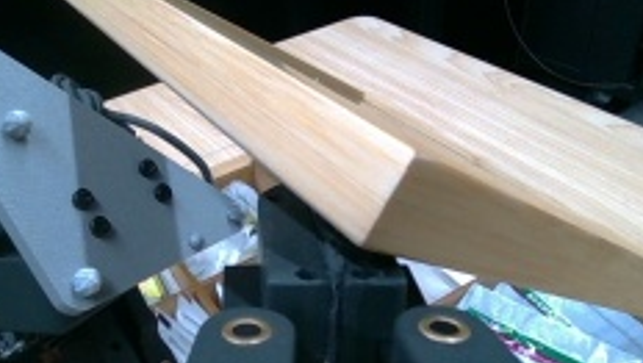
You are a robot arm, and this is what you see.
Depth reading at the point at column 220, row 203? 15.5 centimeters
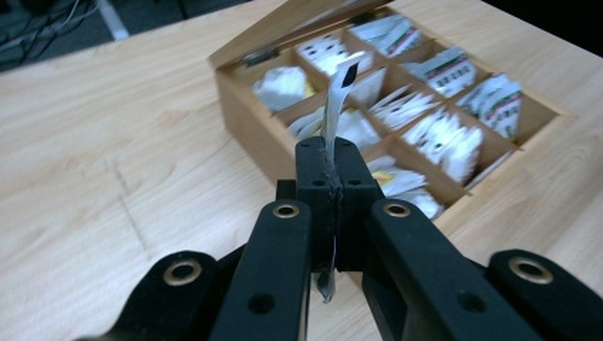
Depth reading at the point at column 390, row 81? 30.7 centimeters
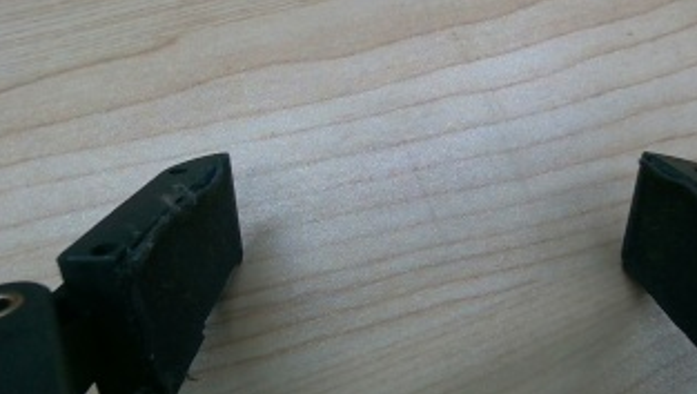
Depth reading at the point at column 270, row 134? 11.3 centimeters
